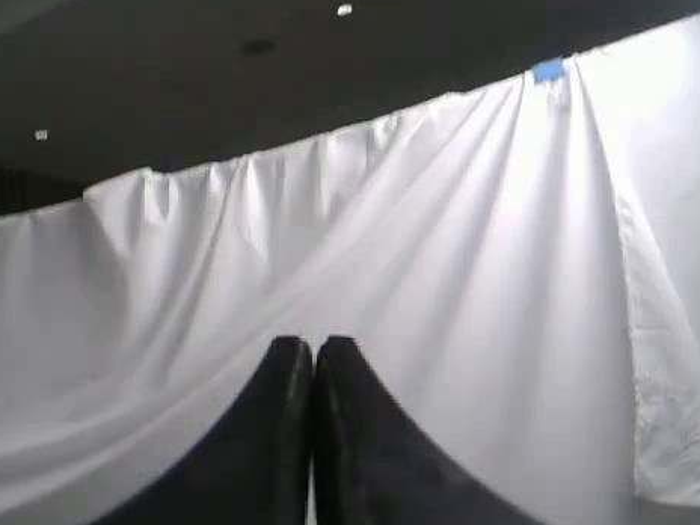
> In this picture, how far from the camera is the spot at (233, 9)?
The camera is separated from the spot at (233, 9) by 3.76 metres.
> Distance of the spot at (104, 325) relative to the spot at (208, 246)?
Measured point to point, the spot at (208, 246) and the spot at (104, 325) are 0.27 metres apart.
> how far between the spot at (640, 316) and the spot at (566, 24)
The estimated distance from the spot at (566, 24) to the spot at (640, 316) is 2.94 metres.
> Work out how far the spot at (552, 426) is from the camera's viewpoint.
The camera is separated from the spot at (552, 426) by 1.20 metres.
> Of the two, the spot at (104, 325) and the spot at (231, 49), which one is farther back?
Looking at the spot at (104, 325) and the spot at (231, 49), the one further back is the spot at (231, 49).
> Seen from the camera, which is farther off, the spot at (640, 316) or the spot at (566, 24)?
Of the two, the spot at (640, 316) and the spot at (566, 24), the farther is the spot at (566, 24).
